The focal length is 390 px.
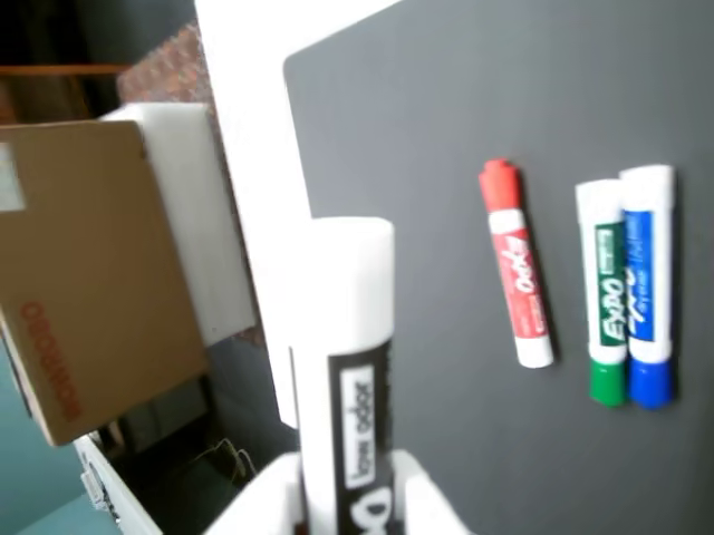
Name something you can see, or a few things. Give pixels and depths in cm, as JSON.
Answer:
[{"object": "glossy white plastic black marker", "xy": [347, 368], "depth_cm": 7.4}]

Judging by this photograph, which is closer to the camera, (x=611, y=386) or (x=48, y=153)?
(x=611, y=386)

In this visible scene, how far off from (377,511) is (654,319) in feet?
0.57

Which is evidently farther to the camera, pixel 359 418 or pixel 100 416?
pixel 100 416

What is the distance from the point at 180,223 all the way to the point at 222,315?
0.563 ft

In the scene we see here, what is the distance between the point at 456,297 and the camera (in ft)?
0.89

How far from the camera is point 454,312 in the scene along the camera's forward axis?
10.93 inches

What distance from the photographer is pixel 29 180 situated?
1.576ft

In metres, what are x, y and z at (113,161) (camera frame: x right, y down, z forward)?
(-0.343, -0.159, 0.551)

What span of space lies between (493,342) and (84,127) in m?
0.58

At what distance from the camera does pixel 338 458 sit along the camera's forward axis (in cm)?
7.8

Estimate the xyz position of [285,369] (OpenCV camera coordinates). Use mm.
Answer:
(-83, 115, 460)

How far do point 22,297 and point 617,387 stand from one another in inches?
24.46

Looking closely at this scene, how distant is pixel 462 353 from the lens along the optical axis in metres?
0.28

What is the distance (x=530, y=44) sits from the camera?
0.662ft

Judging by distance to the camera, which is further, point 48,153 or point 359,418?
point 48,153

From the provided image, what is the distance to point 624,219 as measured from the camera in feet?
0.61

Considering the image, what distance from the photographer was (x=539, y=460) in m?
0.27
